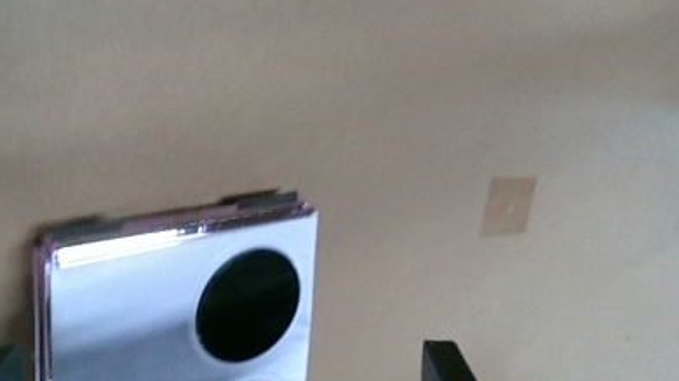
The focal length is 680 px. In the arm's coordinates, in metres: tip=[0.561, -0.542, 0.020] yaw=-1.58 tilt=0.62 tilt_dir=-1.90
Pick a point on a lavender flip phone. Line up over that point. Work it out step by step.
Lavender flip phone: at (178, 364)
Where the gripper would land: (198, 329)
Error right in the picture ~ -0.006 m
Error up in the picture ~ -0.008 m
Picture right, in the arm's axes = (cos(yaw), sin(yaw)) = (cos(-1.58), sin(-1.58)) = (-0.009, -1.000)
Picture up, in the arm's axes = (-sin(yaw), cos(yaw)) = (1.000, -0.009)
Move = error right * picture right + error up * picture up = -0.006 * (-0.009, -1.000) + (-0.008) * (1.000, -0.009) = (-0.008, 0.006) m
Target = tip + move = (0.561, -0.542) + (-0.008, 0.006) = (0.553, -0.536) m
Length of the move = sqrt((-0.008)**2 + 0.006**2) = 0.010 m
Lined up to begin with (within 0.02 m)? 0.010 < 0.02, so yes
